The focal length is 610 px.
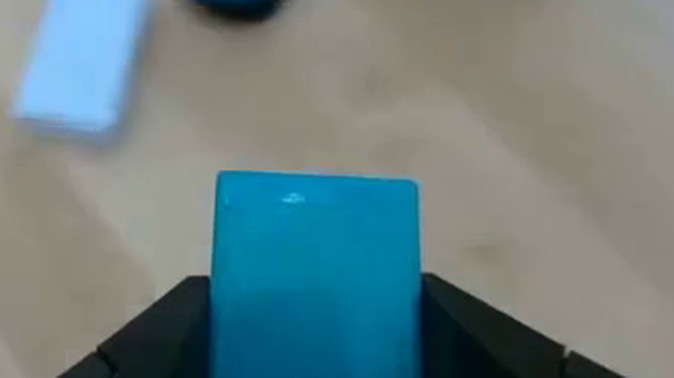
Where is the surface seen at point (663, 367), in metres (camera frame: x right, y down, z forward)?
(0.118, 0.066, 0.241)

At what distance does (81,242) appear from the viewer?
203 mm

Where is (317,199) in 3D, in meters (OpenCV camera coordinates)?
(-0.004, 0.002, 0.101)

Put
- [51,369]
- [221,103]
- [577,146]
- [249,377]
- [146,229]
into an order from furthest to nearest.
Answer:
[577,146] → [221,103] → [146,229] → [51,369] → [249,377]

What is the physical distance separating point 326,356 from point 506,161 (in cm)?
18.1

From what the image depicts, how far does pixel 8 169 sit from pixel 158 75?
6.7 centimetres

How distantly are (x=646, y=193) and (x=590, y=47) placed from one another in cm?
7.1

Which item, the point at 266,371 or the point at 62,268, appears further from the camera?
the point at 62,268

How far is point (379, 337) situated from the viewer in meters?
0.096

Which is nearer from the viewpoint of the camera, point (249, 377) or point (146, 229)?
point (249, 377)

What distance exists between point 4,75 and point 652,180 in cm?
26.5

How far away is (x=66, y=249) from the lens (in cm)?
20.1

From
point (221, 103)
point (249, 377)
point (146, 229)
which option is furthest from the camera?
point (221, 103)

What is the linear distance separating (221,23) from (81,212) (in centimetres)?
9.8

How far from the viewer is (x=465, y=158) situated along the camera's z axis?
10.01 inches

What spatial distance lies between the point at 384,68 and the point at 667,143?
0.412 feet

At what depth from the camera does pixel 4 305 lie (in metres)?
0.189

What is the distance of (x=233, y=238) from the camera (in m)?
0.097

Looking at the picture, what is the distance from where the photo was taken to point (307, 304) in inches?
3.79

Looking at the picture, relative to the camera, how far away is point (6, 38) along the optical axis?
22.4 centimetres

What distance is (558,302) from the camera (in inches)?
9.47

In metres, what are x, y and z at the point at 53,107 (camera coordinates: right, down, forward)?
(-0.100, -0.029, 0.202)

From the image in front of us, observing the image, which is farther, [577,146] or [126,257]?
[577,146]
